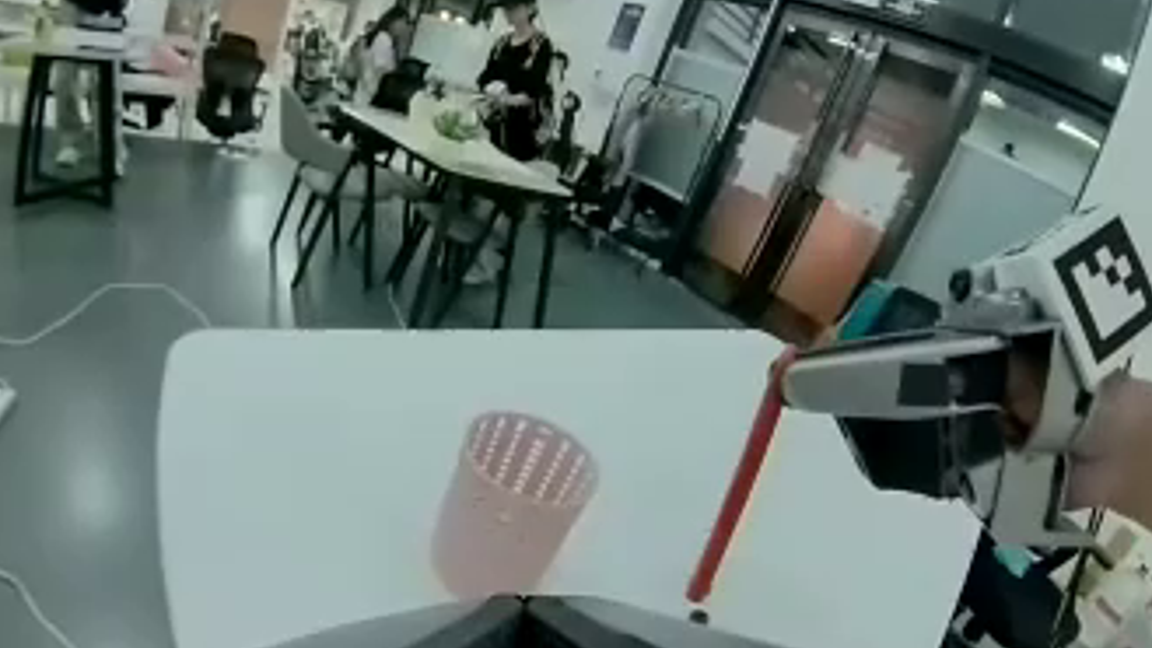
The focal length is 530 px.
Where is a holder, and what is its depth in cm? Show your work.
Pixel: (516, 506)
Edge pixels: (449, 490), (568, 532)
Span in the image = sqrt((568 - 449)^2 + (532 - 490)^2) = 126 px
True span ≈ 7.6 cm
Depth = focal length * true span / span in the image = 530 * 7.6 / 126 = 32.0 cm
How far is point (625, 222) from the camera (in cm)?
467.9
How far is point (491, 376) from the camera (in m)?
0.594
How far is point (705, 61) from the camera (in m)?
4.156
